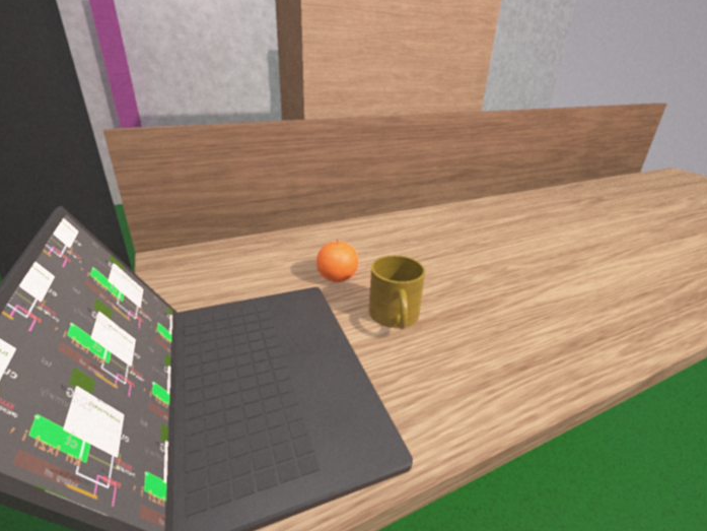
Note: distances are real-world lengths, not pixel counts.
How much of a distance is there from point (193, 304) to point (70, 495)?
0.35 m

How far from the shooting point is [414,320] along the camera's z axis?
54.9 centimetres

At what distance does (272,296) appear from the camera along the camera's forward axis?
0.58 m

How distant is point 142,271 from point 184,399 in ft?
1.06

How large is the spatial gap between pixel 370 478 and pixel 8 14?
189.3 centimetres

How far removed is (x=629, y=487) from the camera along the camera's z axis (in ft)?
4.13

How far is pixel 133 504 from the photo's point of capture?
0.29 metres

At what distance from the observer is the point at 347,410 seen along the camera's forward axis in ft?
1.34

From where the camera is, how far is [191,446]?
368 millimetres

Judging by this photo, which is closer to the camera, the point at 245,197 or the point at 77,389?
the point at 77,389

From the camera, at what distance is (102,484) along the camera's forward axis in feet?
0.90

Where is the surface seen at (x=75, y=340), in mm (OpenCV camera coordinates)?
(-233, 63, 328)

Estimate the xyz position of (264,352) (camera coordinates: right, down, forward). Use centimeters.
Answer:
(-10.9, 10.6, 47.6)

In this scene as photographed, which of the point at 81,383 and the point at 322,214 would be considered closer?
the point at 81,383

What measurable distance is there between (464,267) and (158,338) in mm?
496

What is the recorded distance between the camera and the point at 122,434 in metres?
0.32

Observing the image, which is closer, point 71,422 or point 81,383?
point 71,422
